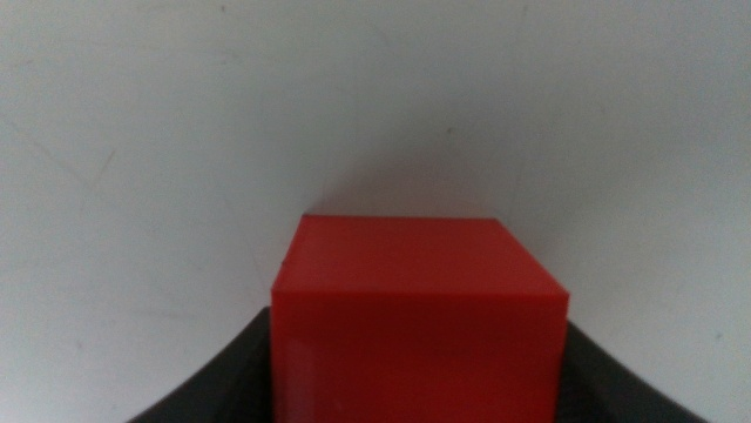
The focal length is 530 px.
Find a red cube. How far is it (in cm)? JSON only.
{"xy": [418, 304], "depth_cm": 9.1}
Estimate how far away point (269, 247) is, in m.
0.137
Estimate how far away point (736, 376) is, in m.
0.154
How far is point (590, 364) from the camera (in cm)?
9.1
